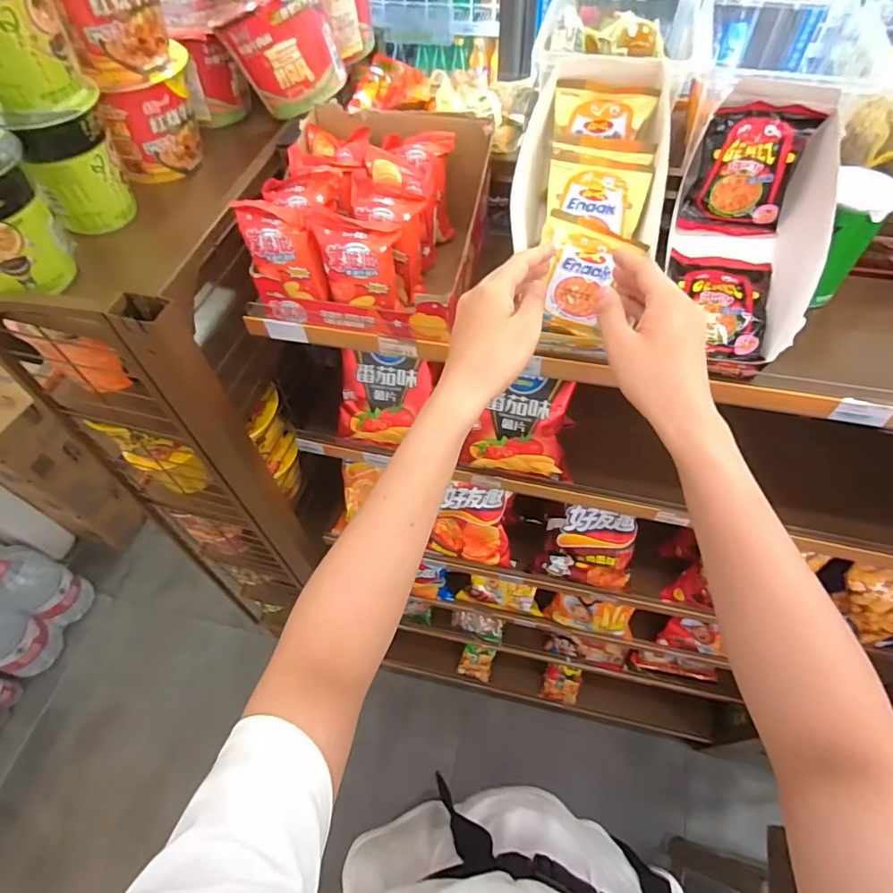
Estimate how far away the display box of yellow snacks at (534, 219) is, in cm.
50.3
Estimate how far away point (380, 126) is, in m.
0.500
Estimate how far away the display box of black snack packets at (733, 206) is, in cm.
46.2
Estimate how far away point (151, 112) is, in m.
0.569
